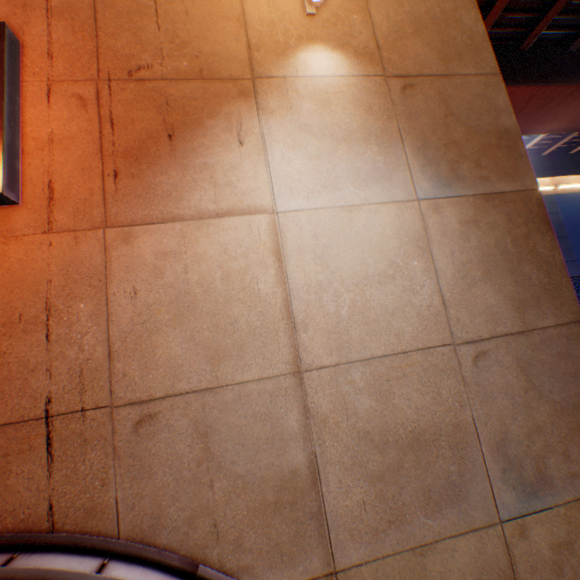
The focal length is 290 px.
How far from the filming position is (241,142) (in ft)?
9.42

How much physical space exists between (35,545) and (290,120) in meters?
3.95

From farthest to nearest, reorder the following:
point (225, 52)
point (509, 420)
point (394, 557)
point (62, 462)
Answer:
point (225, 52) → point (509, 420) → point (394, 557) → point (62, 462)

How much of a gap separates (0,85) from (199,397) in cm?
312

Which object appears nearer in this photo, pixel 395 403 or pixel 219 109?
pixel 395 403

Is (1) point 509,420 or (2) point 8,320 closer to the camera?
(2) point 8,320

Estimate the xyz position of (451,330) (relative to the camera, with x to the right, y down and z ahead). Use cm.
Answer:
(155, 39, 278)

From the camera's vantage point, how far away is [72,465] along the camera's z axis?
84.9 inches

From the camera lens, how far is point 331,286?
2.70 m

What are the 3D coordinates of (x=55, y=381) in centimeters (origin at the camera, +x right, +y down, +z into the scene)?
(-182, 71, 225)

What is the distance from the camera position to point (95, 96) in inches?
109

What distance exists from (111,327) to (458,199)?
3.56m

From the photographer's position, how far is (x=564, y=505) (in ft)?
8.49

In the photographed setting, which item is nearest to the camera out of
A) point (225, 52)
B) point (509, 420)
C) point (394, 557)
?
point (394, 557)

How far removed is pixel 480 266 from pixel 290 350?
83.8 inches

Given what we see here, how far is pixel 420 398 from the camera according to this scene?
261 centimetres

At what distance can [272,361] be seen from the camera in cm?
250

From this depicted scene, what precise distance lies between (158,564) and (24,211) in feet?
9.53

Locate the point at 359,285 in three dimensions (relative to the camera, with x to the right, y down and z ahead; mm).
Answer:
(655, -39, 2740)

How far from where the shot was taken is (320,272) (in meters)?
2.71

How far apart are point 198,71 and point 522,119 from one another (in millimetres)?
11681

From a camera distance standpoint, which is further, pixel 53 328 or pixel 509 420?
pixel 509 420

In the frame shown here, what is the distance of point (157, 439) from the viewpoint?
226cm
